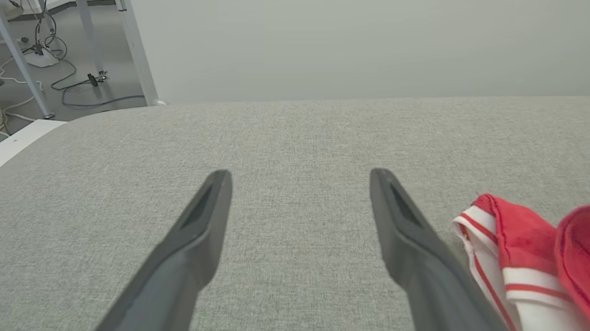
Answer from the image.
[INFO] estimated depth of the spot at (293, 56): 632 mm
[INFO] estimated depth of the spot at (487, 131): 342 mm
[INFO] estimated depth of the spot at (318, 91): 671 mm
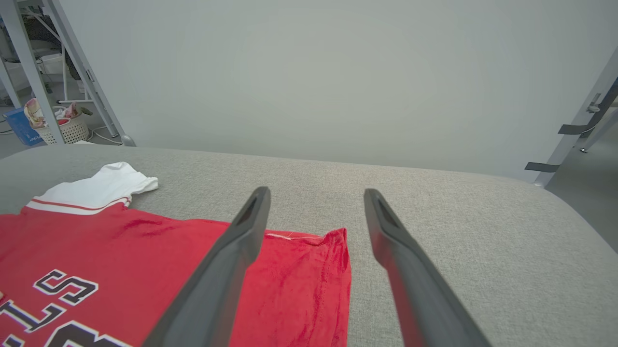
[INFO] estimated depth of the hem located at (333, 270): 224 mm
[INFO] estimated depth of the laundry basket located at (68, 127): 1226 mm
[INFO] estimated depth of the spot at (346, 71): 486 mm
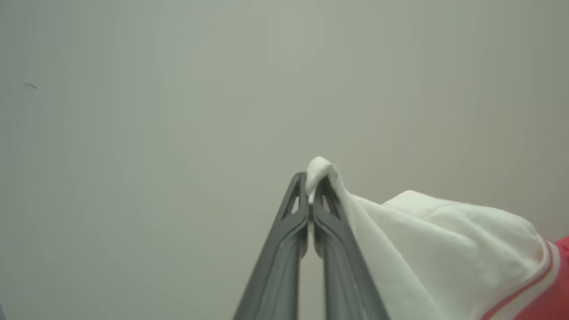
[INFO] estimated depth of the spot at (23, 150): 300 mm
[INFO] estimated depth of the spot at (268, 75): 374 mm
[INFO] estimated depth of the pale wall located at (173, 87): 318 mm
